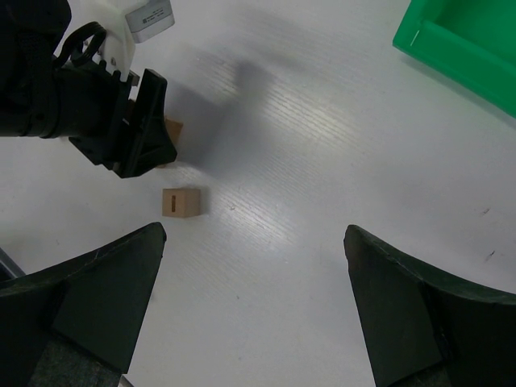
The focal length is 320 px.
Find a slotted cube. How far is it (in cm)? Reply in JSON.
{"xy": [181, 201], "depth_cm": 33.8}
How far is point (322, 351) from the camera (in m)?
0.315
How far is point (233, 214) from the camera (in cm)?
34.8
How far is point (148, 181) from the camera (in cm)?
39.0
